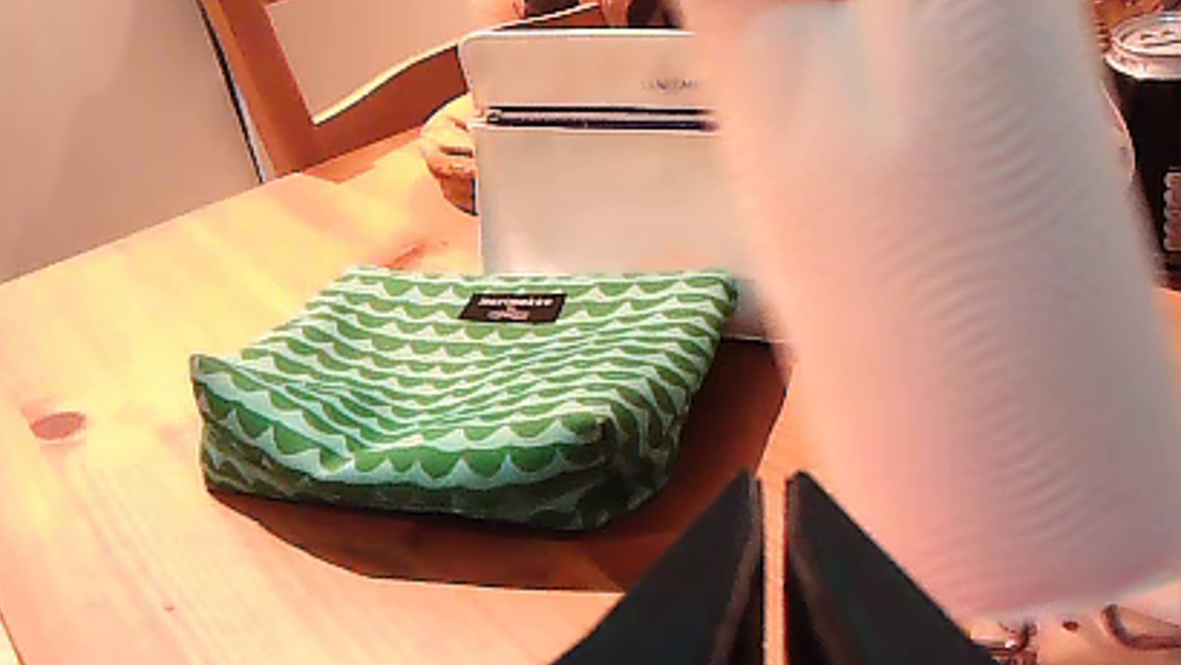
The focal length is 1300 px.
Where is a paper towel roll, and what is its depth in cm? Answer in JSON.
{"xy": [934, 202], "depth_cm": 30.6}
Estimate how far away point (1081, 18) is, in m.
0.310
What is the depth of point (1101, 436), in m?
0.319
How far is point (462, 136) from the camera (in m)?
0.792
